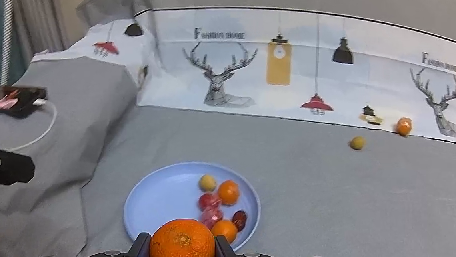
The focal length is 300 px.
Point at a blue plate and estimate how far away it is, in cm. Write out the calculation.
Position in the image: (169, 194)
Edge pixels: (128, 196), (260, 210)
Size in the image = sqrt((260 - 128)**2 + (210 - 196)**2) = 133 px
Real size ~ 20.3 cm
Depth = focal length * real size / size in the image = 300 * 20.3 / 133 = 45.8 cm
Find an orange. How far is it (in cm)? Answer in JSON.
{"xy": [182, 246], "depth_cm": 11.9}
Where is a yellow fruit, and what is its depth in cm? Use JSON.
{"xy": [357, 142], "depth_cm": 52.3}
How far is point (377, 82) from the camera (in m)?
0.624
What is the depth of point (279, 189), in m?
0.477
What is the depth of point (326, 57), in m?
0.652
